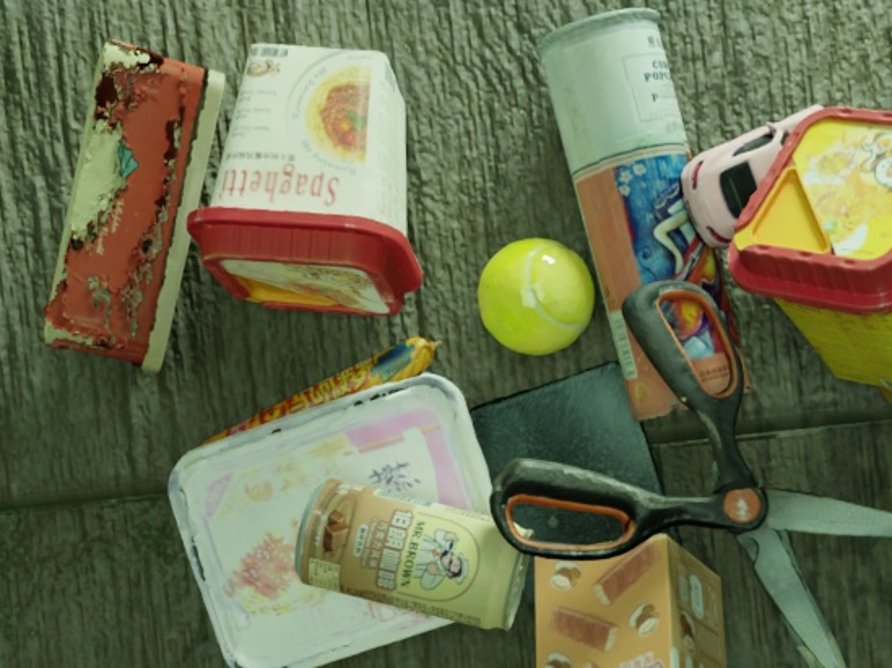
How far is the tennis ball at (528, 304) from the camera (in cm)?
83.0
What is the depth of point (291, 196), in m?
0.761
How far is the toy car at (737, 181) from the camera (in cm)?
80.7
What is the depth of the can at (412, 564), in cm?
78.4
